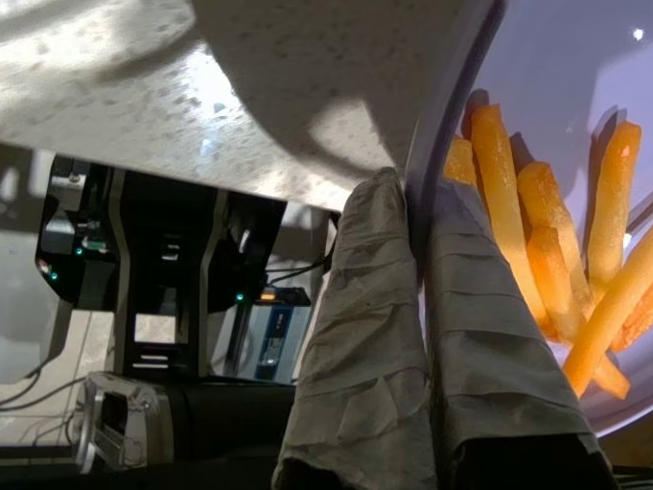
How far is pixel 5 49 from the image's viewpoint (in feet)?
0.58

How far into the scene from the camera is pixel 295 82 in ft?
0.70

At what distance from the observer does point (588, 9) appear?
13.4 cm

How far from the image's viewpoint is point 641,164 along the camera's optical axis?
17.1 cm

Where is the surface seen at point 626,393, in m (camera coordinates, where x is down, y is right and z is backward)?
(0.048, 0.097, -0.198)

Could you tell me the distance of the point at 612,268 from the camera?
0.554 ft

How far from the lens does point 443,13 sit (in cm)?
21.9

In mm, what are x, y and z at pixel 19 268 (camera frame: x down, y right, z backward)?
(31, -407, -845)

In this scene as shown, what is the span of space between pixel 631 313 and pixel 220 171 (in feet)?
0.47

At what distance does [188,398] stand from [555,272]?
0.39 meters

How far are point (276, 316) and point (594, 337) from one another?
82.6 cm

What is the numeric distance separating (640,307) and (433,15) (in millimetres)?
120

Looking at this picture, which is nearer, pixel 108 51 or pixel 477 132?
pixel 477 132

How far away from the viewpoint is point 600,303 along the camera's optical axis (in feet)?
0.56

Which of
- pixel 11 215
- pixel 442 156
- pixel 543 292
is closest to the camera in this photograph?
pixel 442 156

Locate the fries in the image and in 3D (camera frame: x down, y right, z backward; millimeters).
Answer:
(600,236), at (-2, 75, -167)

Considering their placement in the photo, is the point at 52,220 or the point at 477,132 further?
the point at 52,220

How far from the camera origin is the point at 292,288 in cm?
99.3
